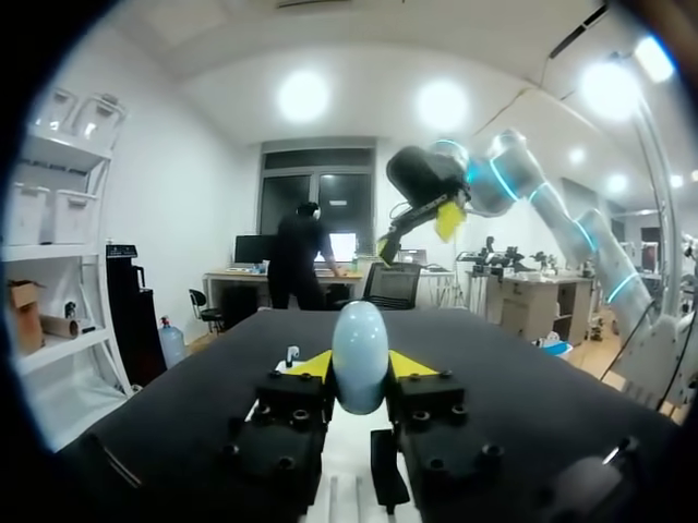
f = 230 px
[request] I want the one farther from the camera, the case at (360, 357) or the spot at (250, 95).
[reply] The spot at (250, 95)
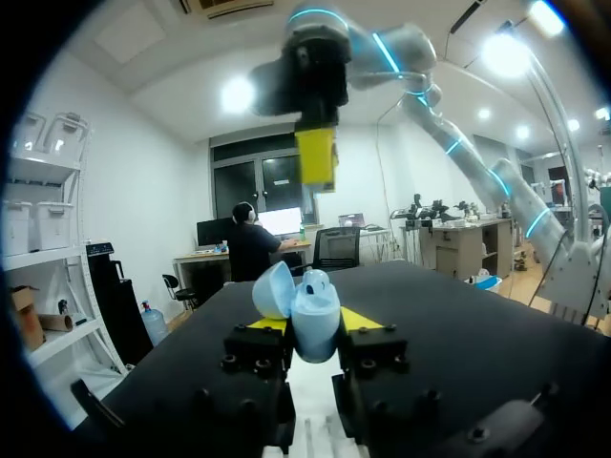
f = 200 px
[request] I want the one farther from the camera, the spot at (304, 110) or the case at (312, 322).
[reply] The spot at (304, 110)
